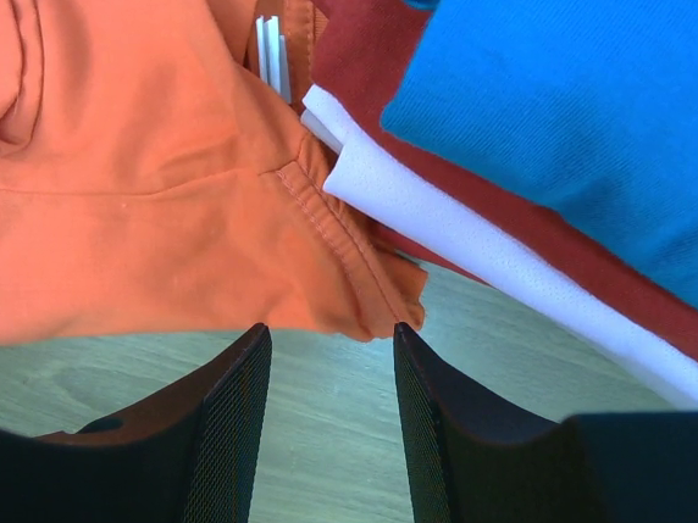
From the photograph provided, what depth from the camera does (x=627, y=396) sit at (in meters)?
0.229

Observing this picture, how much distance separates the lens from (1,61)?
0.567 ft

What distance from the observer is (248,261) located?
200 millimetres

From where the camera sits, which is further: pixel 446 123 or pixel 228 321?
pixel 228 321

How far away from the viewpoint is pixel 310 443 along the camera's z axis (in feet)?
0.770

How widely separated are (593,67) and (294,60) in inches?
4.94

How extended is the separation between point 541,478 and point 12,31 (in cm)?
21.4

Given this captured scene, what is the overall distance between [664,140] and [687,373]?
8.7cm

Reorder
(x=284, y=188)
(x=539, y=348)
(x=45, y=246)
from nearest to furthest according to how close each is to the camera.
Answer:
1. (x=284, y=188)
2. (x=45, y=246)
3. (x=539, y=348)

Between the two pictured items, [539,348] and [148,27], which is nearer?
[148,27]

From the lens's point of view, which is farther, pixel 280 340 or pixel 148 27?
pixel 280 340

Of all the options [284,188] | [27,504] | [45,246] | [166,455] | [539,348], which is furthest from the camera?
[539,348]

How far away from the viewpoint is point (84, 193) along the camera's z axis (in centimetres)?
18.8

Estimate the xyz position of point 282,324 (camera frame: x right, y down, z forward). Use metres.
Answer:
(-0.029, 0.027, 0.207)

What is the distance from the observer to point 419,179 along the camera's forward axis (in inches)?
5.30

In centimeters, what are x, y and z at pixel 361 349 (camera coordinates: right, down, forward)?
(0.6, 4.1, 22.2)

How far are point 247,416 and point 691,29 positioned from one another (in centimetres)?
11.4

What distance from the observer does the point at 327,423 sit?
23.2 cm

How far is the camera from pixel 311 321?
0.668ft

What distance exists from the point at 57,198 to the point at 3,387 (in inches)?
4.18

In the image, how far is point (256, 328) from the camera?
0.141 meters

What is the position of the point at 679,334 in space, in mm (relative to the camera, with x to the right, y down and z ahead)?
(81, 18, 116)
